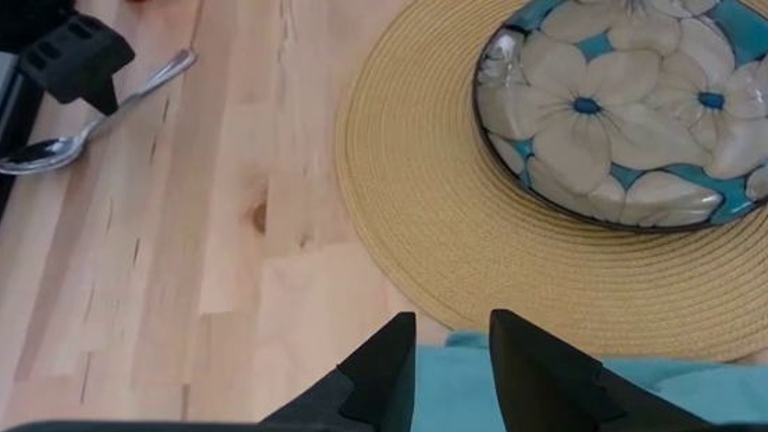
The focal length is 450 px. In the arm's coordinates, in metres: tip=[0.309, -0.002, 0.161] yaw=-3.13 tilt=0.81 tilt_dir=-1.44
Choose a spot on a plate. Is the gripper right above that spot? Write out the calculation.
Plate: pixel (650, 103)
Where the gripper would land: (470, 409)
Gap right in the picture ≈ 0.135 m
Gap up in the picture ≈ 0.199 m
Picture right, in the arm's axes = (cos(yaw), sin(yaw)) = (cos(-3.13), sin(-3.13)) = (-1.000, -0.012)
Picture up, in the arm's axes = (-sin(yaw), cos(yaw)) = (0.012, -1.000)
Move = gap right × picture right + gap up × picture up = 0.135 × (-1.000, -0.012) + 0.199 × (0.012, -1.000) = (-0.133, -0.201) m
Goal = tip + move = (0.309, -0.002) + (-0.133, -0.201) = (0.176, -0.203) m
Distance to move = √((-0.133)² + (-0.201)²) = 0.241 m
Lined up (within 0.02 m)? 0.241 ≥ 0.02, so no
